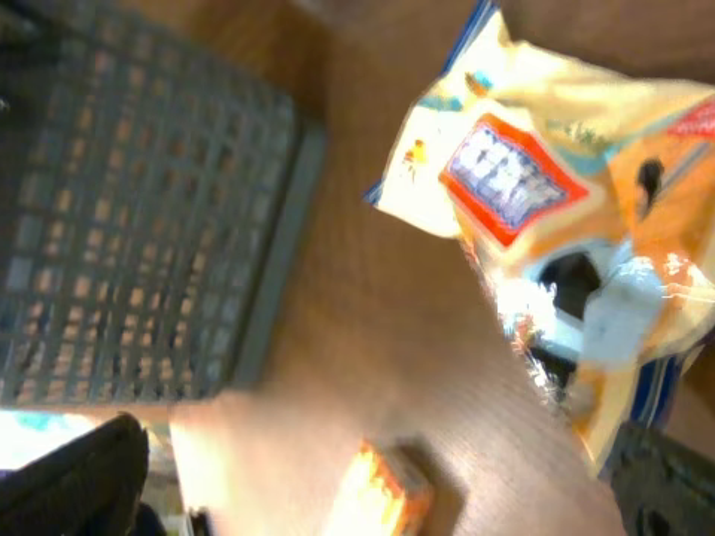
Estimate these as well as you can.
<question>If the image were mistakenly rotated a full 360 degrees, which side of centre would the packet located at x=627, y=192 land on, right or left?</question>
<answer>Right.</answer>
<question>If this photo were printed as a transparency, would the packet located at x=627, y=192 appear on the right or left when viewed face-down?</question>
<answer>Left.</answer>
